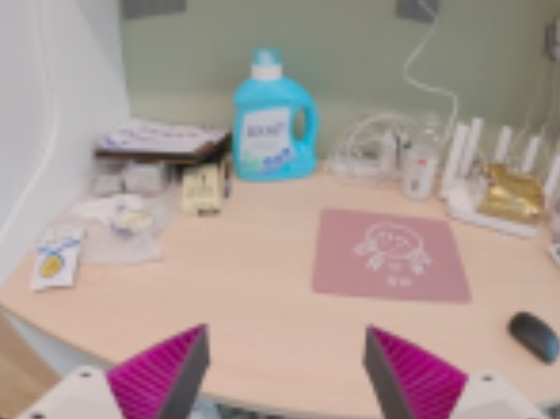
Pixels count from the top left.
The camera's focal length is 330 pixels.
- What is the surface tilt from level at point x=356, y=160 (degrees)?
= 11
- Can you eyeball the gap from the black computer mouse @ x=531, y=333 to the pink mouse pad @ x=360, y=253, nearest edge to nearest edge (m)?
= 0.09
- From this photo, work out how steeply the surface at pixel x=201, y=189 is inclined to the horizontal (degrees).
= 5
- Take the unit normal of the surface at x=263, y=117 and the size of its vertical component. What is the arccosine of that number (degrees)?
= 87
